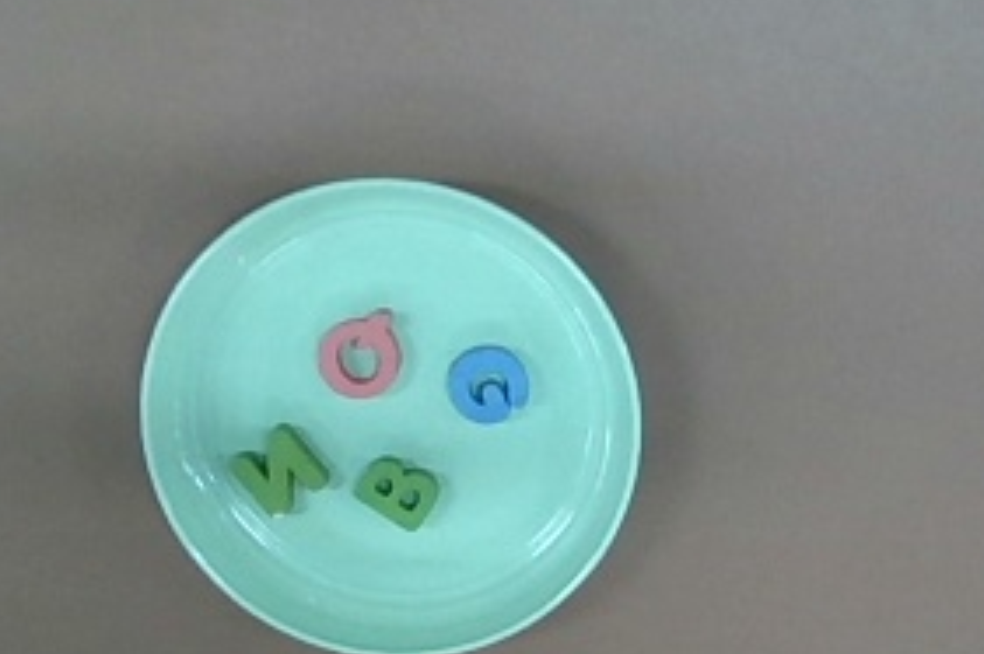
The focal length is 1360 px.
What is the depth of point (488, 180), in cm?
54.0
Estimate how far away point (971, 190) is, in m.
0.544
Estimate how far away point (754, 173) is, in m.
0.541
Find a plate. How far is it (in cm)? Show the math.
Position in the image: (390, 410)
Edge pixels: (141, 419), (639, 419)
Size in pixels = 639 − 141 = 498 px
Physical size ≈ 19.7 cm
Depth = focal length × physical size ÷ size in pixels = 1360 × 19.7 ÷ 498 = 53.8 cm
